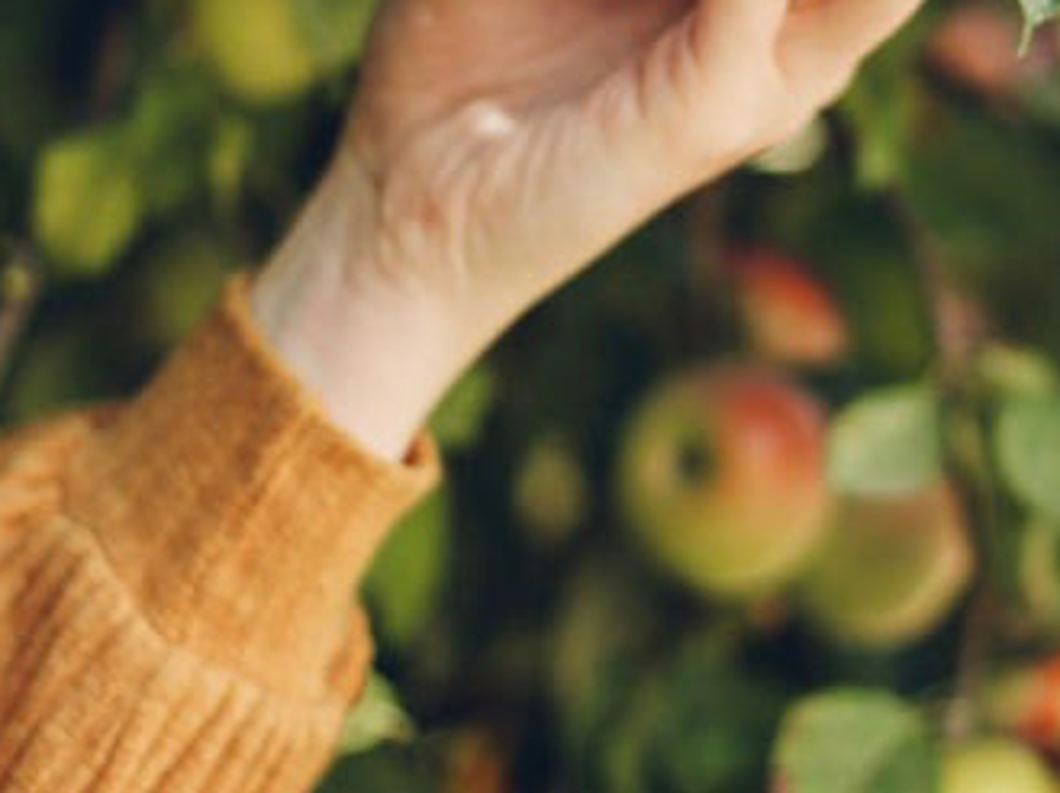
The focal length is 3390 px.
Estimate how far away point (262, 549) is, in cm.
77.1
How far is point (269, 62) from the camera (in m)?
1.017
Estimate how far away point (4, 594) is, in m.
0.777
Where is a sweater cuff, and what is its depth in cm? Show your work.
Position in the image: (243, 507)
Edge pixels: (165, 362), (343, 691)
Size in pixels = sqrt((343 - 165)**2 + (691 - 362)**2) = 374 px
Physical size ~ 8.6 cm
Distance = focal length * physical size / size in pixels = 3390 * 8.6 / 374 = 78.0 cm
